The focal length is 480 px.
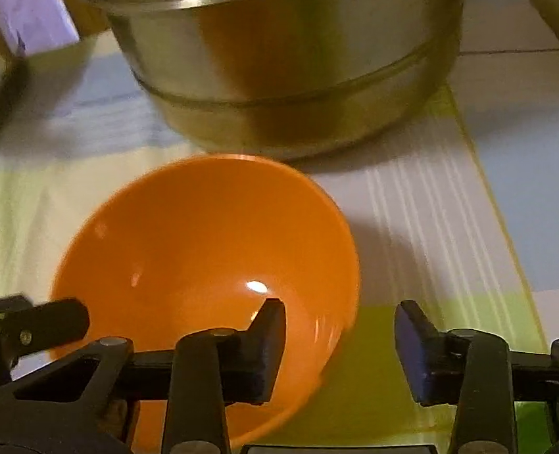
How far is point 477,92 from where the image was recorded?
0.338 meters

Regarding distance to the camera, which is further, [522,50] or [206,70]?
[522,50]

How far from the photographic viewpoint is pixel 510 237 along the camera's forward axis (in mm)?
269

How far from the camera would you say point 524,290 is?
249 mm

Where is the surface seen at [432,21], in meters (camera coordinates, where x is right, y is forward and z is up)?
(0.086, 0.255, 0.118)

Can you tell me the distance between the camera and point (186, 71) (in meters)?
0.264

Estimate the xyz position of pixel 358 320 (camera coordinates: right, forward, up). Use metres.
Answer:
(0.042, 0.262, -0.051)

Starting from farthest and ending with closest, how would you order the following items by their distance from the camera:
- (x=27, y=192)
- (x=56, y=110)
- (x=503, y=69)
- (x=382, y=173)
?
(x=56, y=110)
(x=27, y=192)
(x=503, y=69)
(x=382, y=173)

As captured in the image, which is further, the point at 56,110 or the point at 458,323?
the point at 56,110

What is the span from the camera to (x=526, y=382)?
0.267 ft

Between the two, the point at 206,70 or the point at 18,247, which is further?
the point at 18,247

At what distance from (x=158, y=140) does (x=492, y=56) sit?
279 mm

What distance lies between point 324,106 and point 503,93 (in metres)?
0.158

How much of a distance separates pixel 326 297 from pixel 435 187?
12.4 cm

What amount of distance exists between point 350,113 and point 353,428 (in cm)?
17.5

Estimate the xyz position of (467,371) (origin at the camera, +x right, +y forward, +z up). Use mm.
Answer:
(32, 79, -26)

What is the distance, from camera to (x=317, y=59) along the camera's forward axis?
248 millimetres

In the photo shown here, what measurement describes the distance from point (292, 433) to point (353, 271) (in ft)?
0.331

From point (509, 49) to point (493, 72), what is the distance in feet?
0.120

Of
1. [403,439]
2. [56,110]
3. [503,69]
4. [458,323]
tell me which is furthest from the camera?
[56,110]

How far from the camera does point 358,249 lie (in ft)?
0.941

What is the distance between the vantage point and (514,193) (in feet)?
0.932

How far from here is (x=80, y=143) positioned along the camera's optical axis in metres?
0.401
